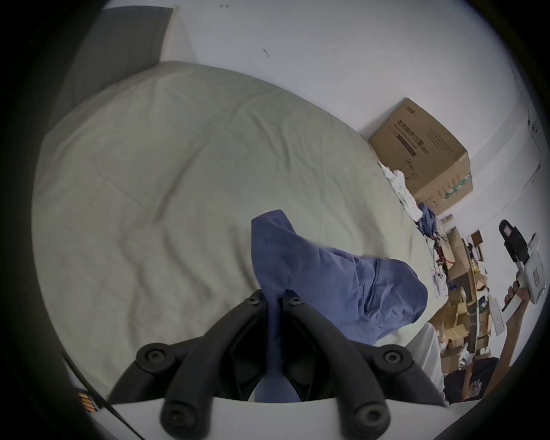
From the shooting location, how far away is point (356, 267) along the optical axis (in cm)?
25.6

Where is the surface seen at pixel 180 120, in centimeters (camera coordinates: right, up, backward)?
(-19.9, 21.1, -26.3)

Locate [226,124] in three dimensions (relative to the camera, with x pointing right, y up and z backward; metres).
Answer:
(-0.112, 0.219, -0.317)

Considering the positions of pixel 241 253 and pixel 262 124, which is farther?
pixel 262 124

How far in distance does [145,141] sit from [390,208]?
749 millimetres

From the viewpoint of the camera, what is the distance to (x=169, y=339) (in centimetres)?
11.3

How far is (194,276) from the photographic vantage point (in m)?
0.159

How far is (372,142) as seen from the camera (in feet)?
3.236

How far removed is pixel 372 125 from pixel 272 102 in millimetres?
876

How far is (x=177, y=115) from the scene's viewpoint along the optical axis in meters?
0.267

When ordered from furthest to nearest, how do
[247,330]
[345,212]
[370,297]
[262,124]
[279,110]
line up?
[279,110] → [262,124] → [345,212] → [370,297] → [247,330]

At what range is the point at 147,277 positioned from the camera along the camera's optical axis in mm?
133

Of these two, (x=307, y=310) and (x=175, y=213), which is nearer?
(x=307, y=310)

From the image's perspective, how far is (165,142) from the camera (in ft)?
0.727

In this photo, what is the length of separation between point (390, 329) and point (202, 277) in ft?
1.148

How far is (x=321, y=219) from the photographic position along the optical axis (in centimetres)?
29.7

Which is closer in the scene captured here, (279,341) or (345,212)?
(279,341)

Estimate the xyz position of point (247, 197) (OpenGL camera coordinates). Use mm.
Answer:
(-43, 36, -245)

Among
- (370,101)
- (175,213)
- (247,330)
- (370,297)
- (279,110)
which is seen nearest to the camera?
(247,330)

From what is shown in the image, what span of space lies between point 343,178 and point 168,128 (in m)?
0.451

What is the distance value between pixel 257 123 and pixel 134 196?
339 millimetres

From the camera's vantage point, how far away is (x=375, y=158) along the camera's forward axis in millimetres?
809

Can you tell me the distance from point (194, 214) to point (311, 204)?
0.209m
